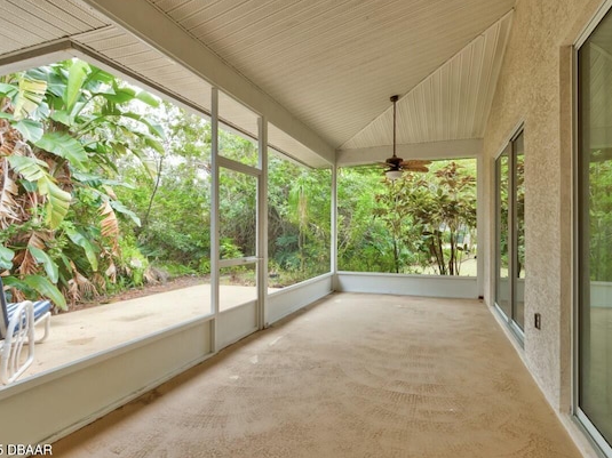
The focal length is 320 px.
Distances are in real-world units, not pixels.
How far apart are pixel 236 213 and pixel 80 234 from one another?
6.23ft

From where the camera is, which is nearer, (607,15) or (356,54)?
(607,15)

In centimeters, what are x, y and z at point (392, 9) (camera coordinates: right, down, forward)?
(80, -201, 291)

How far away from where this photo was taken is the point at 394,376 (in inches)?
111

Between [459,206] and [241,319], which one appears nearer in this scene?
[241,319]

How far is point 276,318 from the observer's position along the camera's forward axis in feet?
15.7

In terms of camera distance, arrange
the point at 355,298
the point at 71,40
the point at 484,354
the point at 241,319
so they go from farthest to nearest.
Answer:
the point at 355,298
the point at 241,319
the point at 484,354
the point at 71,40

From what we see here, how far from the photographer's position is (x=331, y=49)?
342 cm

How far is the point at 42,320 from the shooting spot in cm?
316

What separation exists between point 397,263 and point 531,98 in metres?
4.53

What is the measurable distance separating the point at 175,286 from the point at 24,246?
1.64m

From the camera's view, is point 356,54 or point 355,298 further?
point 355,298

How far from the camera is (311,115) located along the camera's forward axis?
523 centimetres

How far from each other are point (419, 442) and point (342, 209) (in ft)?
18.4

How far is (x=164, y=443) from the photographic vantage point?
2.01 m

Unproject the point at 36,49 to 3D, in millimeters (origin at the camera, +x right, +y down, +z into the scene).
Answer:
(-2066, -1382, 2635)

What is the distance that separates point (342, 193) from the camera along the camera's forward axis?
727cm

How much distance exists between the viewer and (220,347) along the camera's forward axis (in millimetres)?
3571

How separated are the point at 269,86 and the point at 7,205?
314cm

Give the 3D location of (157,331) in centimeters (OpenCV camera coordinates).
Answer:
(-126, 88, 287)

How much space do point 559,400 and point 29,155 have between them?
5463 mm

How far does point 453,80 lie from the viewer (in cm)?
452

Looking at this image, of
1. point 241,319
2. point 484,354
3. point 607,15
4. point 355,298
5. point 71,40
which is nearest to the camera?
point 607,15
